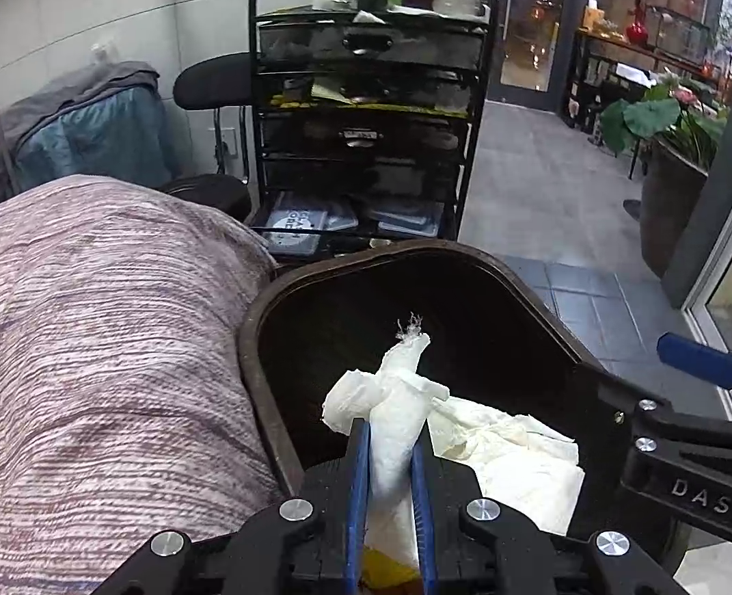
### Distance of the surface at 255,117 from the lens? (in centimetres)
60.7 centimetres

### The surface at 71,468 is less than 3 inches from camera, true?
No

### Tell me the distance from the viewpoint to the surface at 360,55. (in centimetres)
52.3 centimetres

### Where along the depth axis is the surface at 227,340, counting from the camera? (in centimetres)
23.1 centimetres

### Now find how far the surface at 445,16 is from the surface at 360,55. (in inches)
5.2 inches

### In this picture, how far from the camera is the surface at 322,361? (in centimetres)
34.5 centimetres

